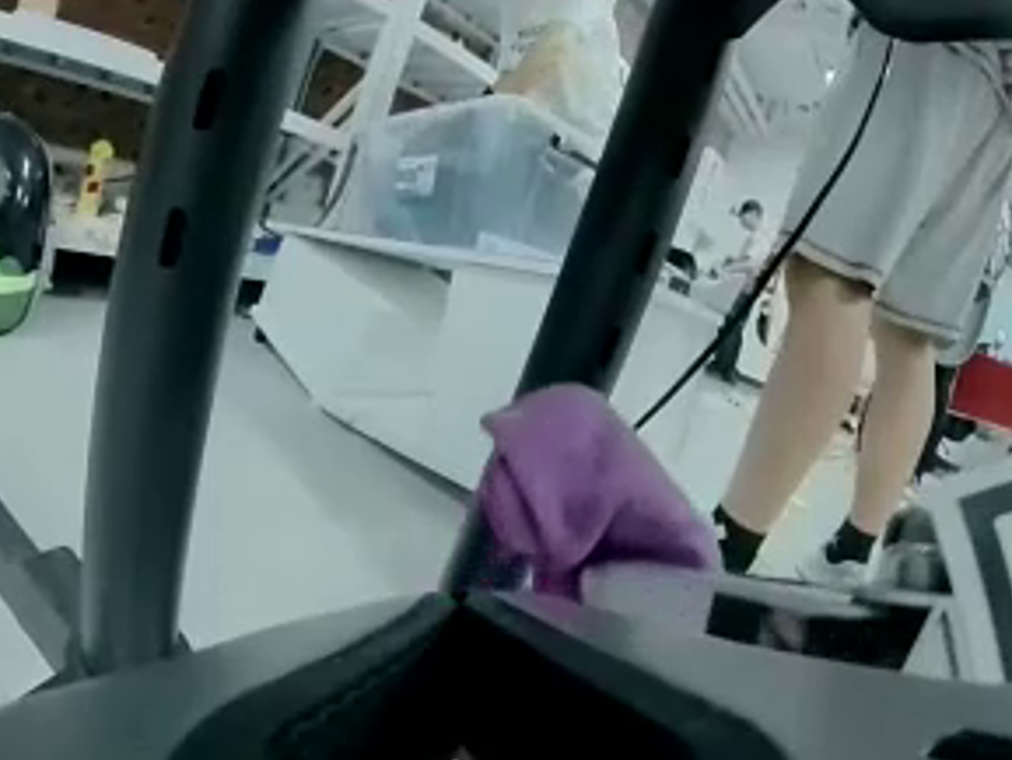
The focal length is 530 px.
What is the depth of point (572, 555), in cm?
18.8
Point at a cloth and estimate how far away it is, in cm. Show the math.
Position in the image: (590, 495)
Endpoints: (510, 564), (649, 452)
Apparent span = √((649 − 510)² + (564 − 452)²) = 179 px
Real span ≈ 7.0 cm
Distance from the camera = focal length × real span ÷ apparent span = 530 × 7.0 ÷ 179 = 20.7 cm
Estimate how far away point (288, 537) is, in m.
0.62
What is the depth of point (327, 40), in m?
1.89
